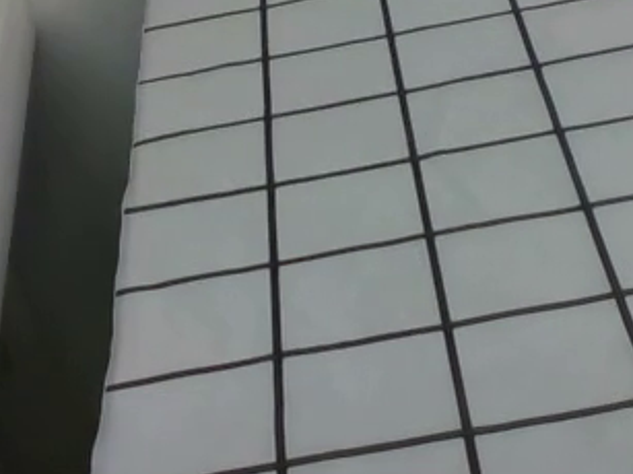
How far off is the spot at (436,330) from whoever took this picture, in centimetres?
36.0
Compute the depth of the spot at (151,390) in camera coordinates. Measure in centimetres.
36.5
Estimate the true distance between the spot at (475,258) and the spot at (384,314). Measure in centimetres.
3.5
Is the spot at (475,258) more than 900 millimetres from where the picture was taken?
no
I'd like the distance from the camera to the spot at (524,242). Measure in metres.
0.381
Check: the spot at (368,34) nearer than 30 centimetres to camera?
no
